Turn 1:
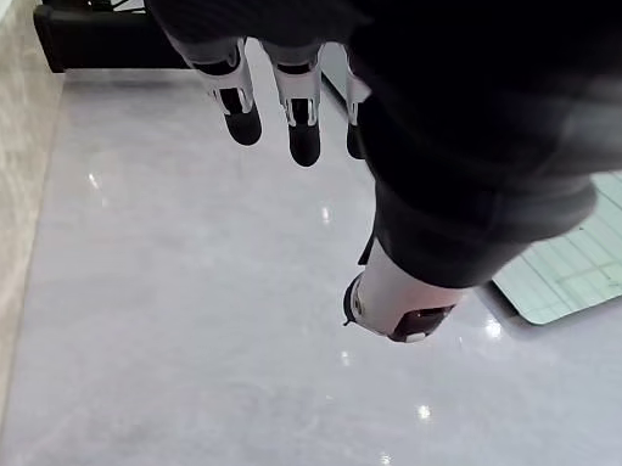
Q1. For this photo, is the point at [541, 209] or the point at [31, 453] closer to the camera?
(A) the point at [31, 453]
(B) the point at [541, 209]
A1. B

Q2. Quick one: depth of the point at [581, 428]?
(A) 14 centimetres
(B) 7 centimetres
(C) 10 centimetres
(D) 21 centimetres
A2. D

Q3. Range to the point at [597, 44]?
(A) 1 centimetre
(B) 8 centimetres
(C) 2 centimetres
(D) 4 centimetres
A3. D

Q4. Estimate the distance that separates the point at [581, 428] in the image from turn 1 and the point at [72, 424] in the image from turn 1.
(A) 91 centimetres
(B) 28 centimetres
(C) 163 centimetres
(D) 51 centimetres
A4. B

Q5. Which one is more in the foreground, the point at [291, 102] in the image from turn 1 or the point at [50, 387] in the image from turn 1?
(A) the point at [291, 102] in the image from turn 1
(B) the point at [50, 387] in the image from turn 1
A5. A

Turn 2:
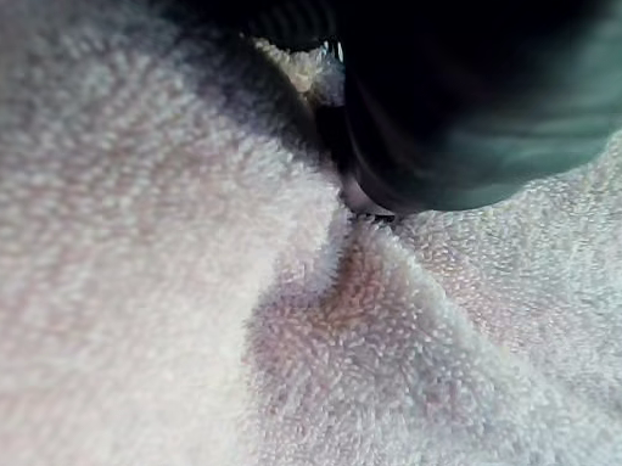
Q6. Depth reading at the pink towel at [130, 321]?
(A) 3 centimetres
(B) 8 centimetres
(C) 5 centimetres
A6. B

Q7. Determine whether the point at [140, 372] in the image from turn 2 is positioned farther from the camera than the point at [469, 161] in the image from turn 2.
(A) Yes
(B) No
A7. A

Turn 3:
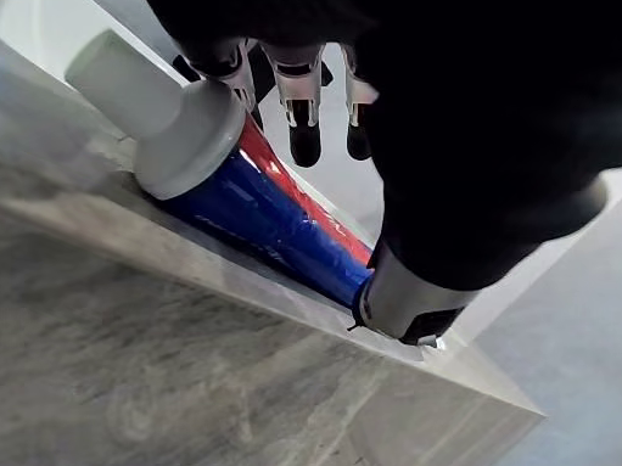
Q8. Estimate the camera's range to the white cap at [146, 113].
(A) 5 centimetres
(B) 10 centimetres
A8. B

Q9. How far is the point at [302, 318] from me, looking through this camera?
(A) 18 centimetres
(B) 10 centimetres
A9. B

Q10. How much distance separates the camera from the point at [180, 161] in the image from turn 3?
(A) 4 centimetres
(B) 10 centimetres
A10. B

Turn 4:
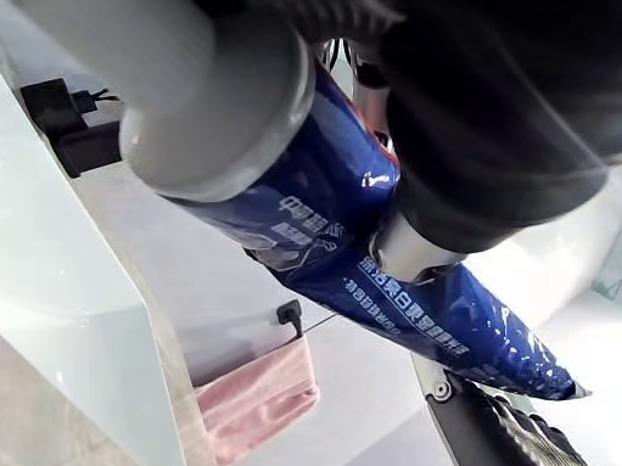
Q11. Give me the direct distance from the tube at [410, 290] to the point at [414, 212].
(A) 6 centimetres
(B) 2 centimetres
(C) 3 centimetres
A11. C

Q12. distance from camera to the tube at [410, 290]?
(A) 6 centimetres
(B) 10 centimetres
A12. B

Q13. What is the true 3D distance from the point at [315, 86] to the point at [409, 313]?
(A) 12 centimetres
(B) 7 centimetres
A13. B

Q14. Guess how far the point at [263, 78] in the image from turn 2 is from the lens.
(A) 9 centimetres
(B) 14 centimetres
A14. A

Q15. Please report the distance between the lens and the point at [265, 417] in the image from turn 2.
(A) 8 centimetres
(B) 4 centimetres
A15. A

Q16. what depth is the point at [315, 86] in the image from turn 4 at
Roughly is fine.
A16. 7 centimetres

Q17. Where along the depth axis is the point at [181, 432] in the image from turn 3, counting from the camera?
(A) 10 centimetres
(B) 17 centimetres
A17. A

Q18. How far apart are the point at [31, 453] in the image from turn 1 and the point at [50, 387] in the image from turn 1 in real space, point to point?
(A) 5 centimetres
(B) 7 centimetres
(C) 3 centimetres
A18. C

